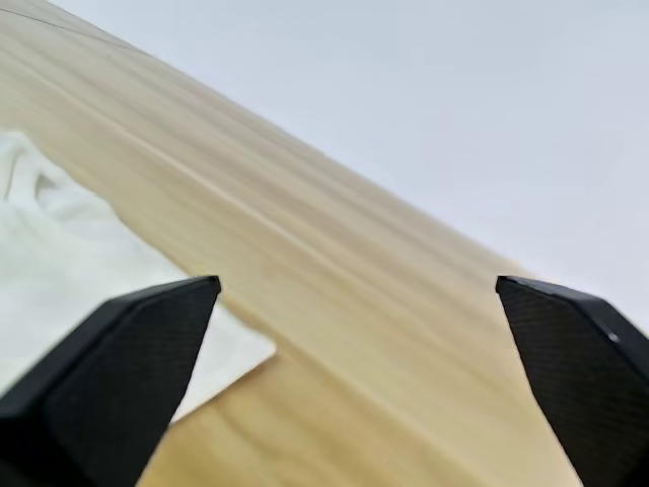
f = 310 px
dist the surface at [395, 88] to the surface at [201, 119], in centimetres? About 30.7 cm.
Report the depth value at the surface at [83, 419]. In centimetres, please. About 4.8 cm.
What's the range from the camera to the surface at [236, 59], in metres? About 0.558 m.
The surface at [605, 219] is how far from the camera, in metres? About 0.470 m.
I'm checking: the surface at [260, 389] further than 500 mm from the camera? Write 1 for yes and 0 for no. 0
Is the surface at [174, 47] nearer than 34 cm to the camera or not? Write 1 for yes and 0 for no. 0
